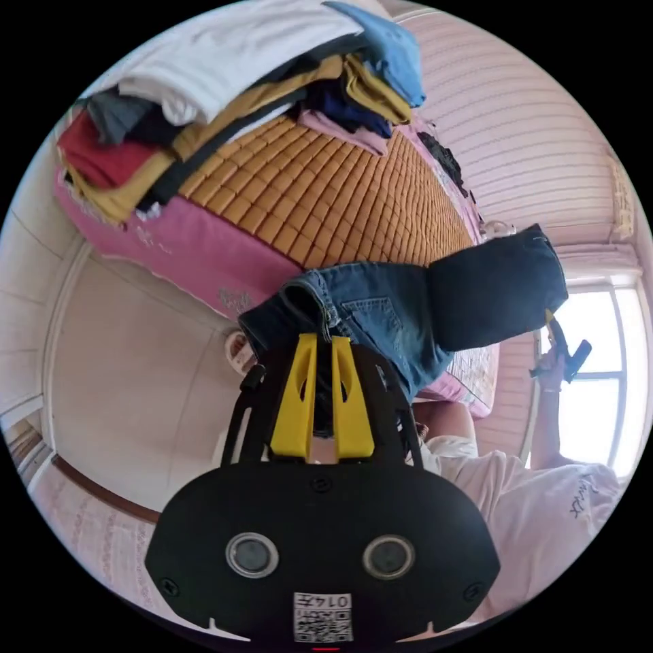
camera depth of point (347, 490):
1.7 inches
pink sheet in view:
yes
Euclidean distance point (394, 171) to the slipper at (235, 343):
33.0 inches
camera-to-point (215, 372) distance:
27.3 inches
